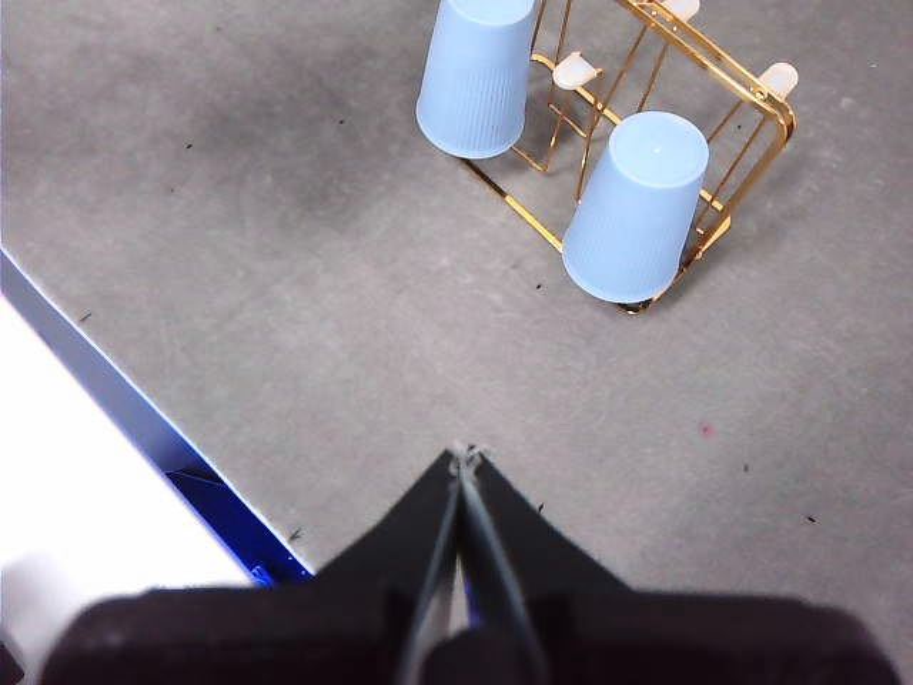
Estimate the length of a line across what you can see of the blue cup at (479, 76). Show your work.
Actual span: about 6.8 cm
Edges: (425, 72), (525, 81)
Span in the image = sqrt((525 - 425)^2 + (81 - 72)^2) = 100 px
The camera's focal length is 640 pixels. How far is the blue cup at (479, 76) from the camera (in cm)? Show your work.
Depth = focal length * actual span / span in the image = 640 * 6.8 / 100 = 43.5 cm
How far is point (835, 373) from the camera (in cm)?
48.3
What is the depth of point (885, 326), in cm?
50.0
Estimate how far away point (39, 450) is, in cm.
41.7
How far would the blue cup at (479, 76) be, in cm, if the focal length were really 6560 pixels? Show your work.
Depth = focal length * actual span / span in the image = 6560 * 6.8 / 100 = 446.1 cm
